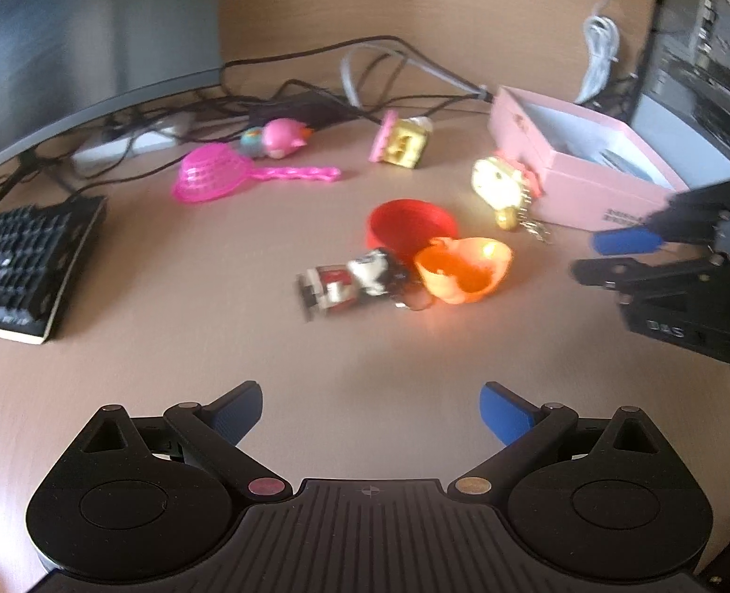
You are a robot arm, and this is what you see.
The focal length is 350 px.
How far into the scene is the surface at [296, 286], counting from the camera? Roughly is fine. I'd say 22 cm.
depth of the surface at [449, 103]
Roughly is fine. Roughly 40 cm.
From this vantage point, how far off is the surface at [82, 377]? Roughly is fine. That's 17 cm.
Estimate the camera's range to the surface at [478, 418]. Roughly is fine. Maybe 17 cm.
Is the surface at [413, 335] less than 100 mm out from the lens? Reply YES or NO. NO
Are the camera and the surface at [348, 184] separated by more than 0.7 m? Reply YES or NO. NO
